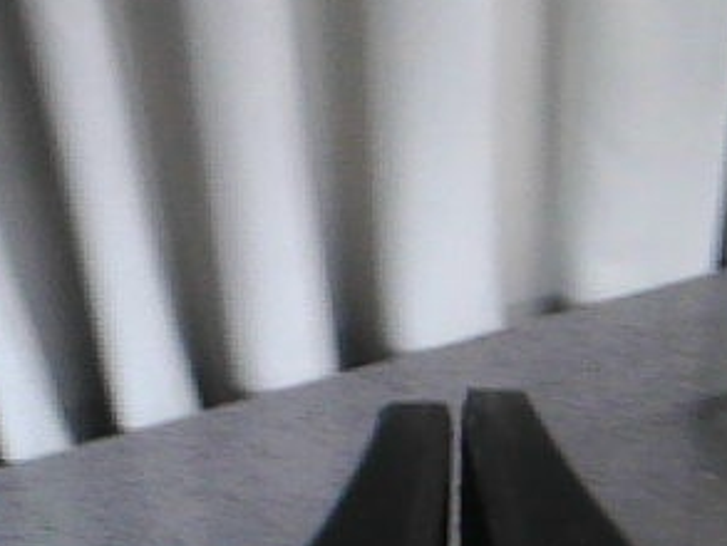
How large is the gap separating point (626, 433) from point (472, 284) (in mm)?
138

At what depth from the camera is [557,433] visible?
776 mm

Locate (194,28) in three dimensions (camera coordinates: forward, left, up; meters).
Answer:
(0.649, 0.089, 0.130)

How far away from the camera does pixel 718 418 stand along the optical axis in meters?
0.766

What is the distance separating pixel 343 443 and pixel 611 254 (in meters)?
0.227

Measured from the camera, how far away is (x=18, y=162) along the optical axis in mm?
696

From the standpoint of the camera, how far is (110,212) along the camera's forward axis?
27.48 inches

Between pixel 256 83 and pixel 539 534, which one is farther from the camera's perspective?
pixel 256 83

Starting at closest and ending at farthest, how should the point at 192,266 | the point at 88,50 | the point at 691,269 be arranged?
the point at 88,50, the point at 192,266, the point at 691,269

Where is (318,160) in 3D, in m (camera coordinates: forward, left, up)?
(0.744, 0.027, 0.069)

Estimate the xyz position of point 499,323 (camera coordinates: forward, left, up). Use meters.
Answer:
(0.846, -0.095, -0.036)

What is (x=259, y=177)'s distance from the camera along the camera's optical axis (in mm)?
704

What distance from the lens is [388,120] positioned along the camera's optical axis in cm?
72.4

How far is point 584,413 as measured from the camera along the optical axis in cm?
78.5

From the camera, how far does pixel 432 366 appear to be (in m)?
0.828

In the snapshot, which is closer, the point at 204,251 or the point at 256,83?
the point at 256,83

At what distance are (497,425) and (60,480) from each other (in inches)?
27.77

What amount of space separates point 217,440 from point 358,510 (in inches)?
27.87

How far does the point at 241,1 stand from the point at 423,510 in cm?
56.9

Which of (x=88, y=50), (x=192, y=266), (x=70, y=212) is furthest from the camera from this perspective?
(x=192, y=266)

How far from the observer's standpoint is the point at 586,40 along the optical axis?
2.371 ft

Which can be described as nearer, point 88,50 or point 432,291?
point 88,50
